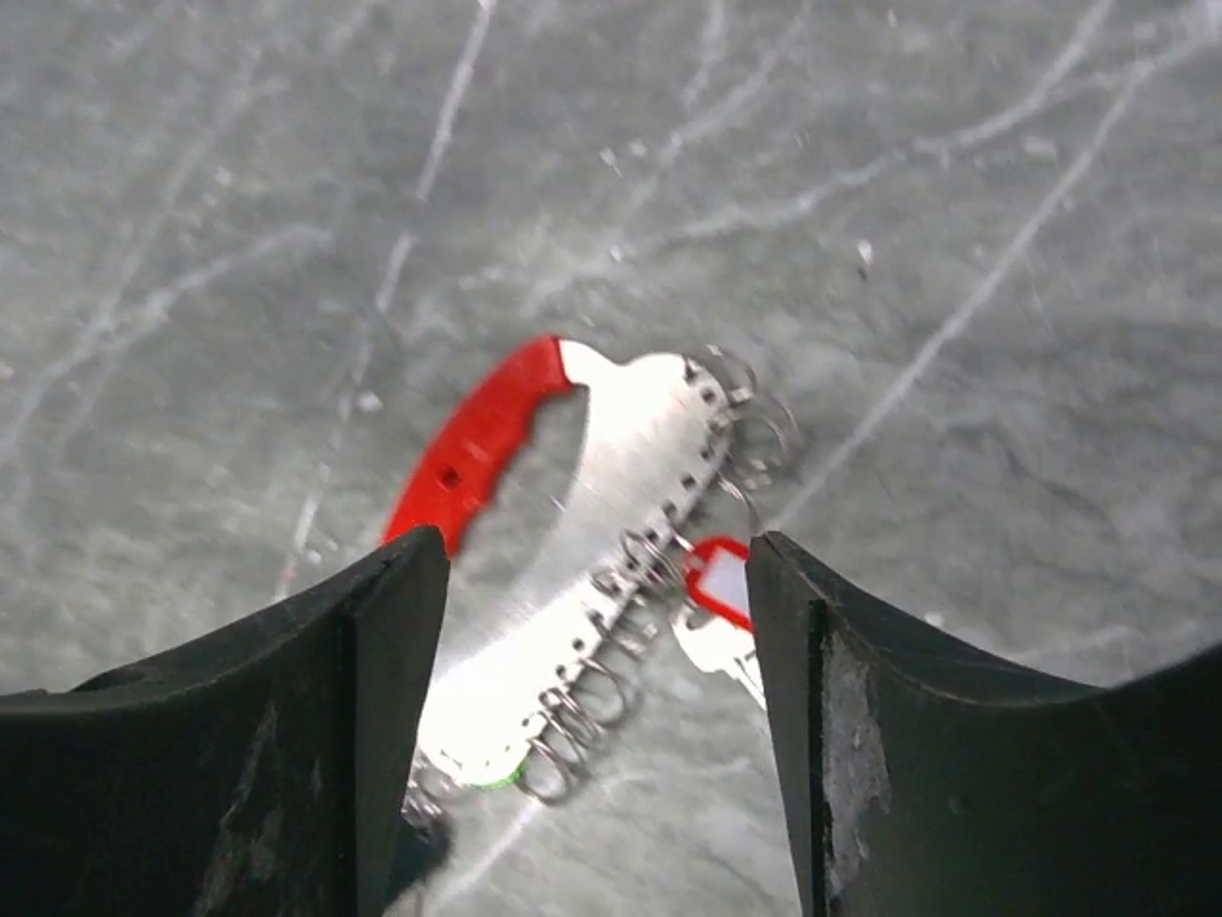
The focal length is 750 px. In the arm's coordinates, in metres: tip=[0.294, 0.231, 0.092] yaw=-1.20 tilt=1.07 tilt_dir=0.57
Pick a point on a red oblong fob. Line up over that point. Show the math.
Red oblong fob: at (451, 486)
Where the gripper would land: (708, 547)
Error right in the image ≈ -0.089 m
Error up in the image ≈ 0.022 m
Image right, in the arm's axes = (cos(yaw), sin(yaw)) = (cos(-1.20), sin(-1.20)) = (0.362, -0.932)
Image up, in the arm's axes = (-sin(yaw), cos(yaw)) = (0.932, 0.362)
Move = error right × image right + error up × image up = -0.089 × (0.362, -0.932) + 0.022 × (0.932, 0.362) = (-0.012, 0.091) m
Target = tip + move = (0.294, 0.231) + (-0.012, 0.091) = (0.282, 0.322) m
Length of the move = √((-0.012)² + 0.091²) = 0.092 m
Already lined up (within 0.02 m)? 0.092 ≥ 0.02, so no
